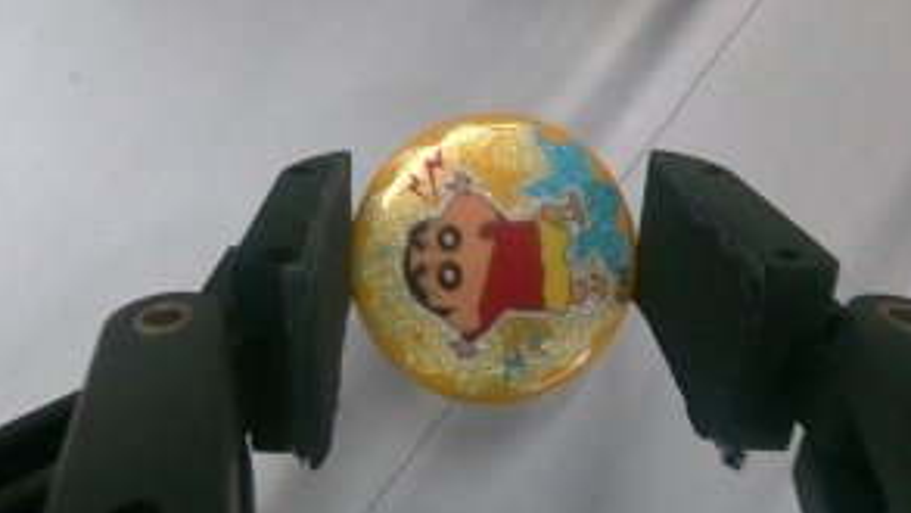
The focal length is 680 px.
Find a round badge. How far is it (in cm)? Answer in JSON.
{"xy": [492, 228], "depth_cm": 9.6}
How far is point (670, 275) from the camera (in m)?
0.093
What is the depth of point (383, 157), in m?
0.132
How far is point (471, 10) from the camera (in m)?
0.137
